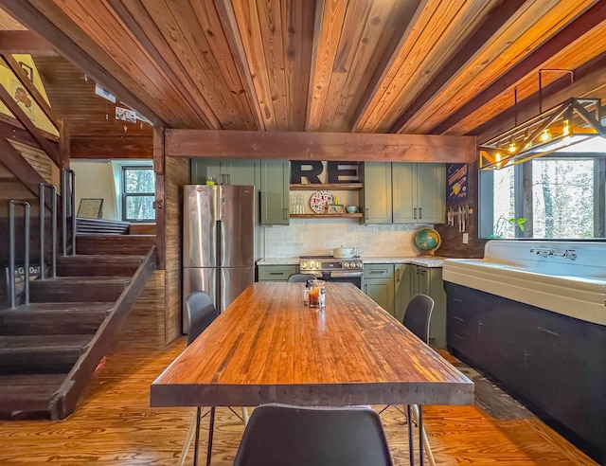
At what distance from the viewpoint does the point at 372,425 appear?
0.71 m

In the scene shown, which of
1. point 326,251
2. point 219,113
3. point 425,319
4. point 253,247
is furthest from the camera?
point 326,251

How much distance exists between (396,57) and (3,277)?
140 inches

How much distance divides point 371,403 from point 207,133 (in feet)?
10.2

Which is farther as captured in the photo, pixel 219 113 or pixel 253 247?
pixel 253 247

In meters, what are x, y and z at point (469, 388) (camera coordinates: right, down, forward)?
(0.45, 0.42, 0.84)

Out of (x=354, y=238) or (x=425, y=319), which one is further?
(x=354, y=238)

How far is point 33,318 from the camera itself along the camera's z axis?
8.50ft

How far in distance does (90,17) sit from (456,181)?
375 centimetres

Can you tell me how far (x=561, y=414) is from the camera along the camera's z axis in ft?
6.03

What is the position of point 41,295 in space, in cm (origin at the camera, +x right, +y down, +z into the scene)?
(-242, 57, 288)

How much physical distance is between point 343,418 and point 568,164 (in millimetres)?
3341

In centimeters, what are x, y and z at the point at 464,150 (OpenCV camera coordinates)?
(177, -91, 341)

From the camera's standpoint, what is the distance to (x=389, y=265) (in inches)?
148

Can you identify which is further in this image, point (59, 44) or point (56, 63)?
point (56, 63)

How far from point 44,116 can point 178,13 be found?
12.9 feet

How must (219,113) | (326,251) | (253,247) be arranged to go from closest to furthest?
(219,113) < (253,247) < (326,251)

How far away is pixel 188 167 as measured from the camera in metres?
3.91

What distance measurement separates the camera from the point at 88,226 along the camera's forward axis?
4137 mm

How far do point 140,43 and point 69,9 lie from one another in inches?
13.1

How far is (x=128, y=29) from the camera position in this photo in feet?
5.57

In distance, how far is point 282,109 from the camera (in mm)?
2816

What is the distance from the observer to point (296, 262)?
3.78m
